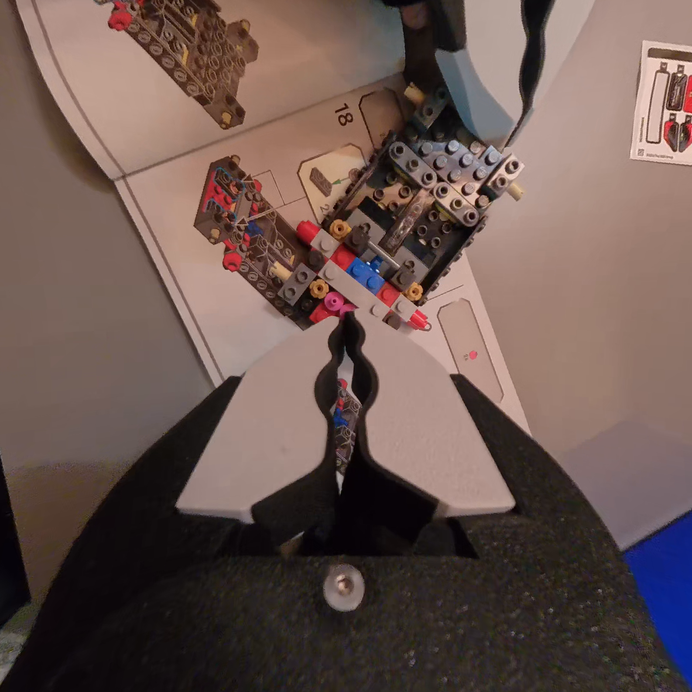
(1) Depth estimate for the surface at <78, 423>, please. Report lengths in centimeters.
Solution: approx. 15.1 cm
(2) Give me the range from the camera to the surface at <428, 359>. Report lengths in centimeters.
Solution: approx. 10.0 cm
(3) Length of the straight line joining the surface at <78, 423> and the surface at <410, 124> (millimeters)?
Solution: approx. 188 mm
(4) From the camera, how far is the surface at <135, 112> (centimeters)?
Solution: approx. 12.6 cm
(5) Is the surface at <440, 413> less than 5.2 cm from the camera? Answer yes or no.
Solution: no
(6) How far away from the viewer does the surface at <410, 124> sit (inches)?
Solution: approx. 5.7 in
